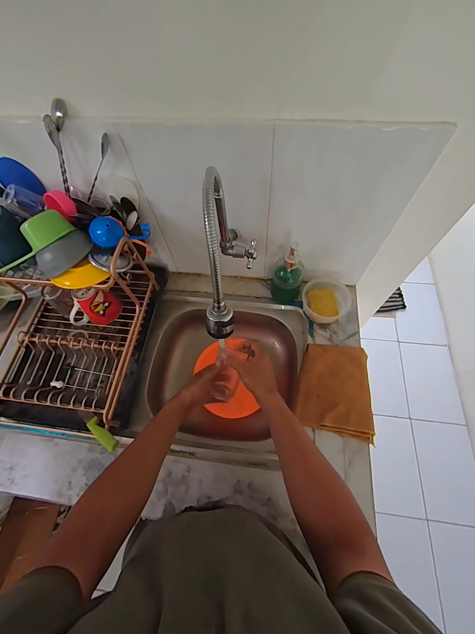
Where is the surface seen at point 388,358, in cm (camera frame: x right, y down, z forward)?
(86.4, 23.7, 150.8)

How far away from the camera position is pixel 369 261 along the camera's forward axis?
2.069ft

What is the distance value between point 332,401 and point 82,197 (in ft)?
2.304

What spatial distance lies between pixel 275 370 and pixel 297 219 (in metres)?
0.395

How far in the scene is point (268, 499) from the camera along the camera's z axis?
1.711 feet

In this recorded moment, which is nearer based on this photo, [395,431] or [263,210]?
[263,210]

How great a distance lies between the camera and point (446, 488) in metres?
1.237

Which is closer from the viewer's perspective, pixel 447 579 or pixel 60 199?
pixel 60 199

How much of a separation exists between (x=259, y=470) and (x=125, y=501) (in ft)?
0.900

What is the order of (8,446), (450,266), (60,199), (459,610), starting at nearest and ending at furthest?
(60,199) < (8,446) < (459,610) < (450,266)

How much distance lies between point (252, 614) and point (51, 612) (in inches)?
6.89

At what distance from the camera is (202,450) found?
567mm

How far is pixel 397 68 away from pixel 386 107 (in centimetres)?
4.8

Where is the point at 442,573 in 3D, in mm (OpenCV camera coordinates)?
(834, 1043, 1073)

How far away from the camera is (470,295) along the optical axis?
4.555 feet

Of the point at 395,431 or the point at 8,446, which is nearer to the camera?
the point at 8,446

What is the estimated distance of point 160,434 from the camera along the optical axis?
44.8cm

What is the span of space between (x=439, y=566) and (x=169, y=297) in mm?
1527

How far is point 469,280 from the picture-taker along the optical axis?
4.560ft

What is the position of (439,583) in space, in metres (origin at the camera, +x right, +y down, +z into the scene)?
(0.817, 1.074, 1.065)

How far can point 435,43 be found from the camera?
0.379 m

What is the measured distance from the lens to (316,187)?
0.473 metres

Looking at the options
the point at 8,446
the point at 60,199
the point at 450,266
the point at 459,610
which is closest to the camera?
the point at 60,199
